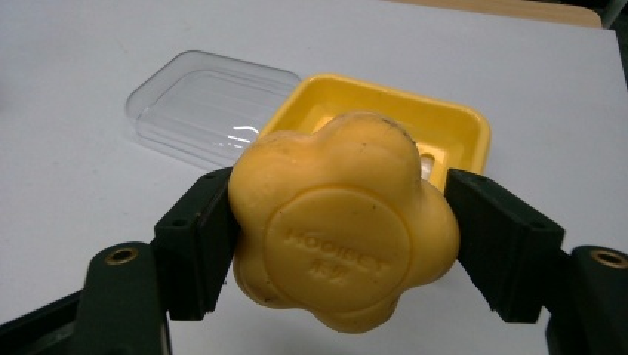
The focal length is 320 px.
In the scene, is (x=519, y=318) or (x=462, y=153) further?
(x=462, y=153)

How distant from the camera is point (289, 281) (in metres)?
0.078

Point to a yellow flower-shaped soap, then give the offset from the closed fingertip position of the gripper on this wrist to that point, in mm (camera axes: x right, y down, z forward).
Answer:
(345, 222), offset (-2, 4, -41)

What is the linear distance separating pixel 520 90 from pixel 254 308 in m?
0.266

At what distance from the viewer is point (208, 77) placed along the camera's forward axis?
0.300m

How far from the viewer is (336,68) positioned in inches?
11.68

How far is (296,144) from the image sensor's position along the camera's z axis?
76 millimetres

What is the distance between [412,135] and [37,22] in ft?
1.505

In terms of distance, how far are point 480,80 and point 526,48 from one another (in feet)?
0.241

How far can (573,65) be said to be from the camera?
0.282 metres

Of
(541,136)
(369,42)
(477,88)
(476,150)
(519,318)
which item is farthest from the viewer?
(369,42)

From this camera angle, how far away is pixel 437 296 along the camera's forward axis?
17.1 centimetres

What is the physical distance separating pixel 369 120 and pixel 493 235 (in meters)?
0.039

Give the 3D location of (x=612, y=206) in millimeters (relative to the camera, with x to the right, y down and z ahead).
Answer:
(185, 18, 198)

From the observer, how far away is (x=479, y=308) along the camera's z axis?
167 mm

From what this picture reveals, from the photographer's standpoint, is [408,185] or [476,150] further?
[476,150]

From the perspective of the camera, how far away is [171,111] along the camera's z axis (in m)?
0.274

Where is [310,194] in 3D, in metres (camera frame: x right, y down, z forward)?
(-0.001, 0.004, 0.071)
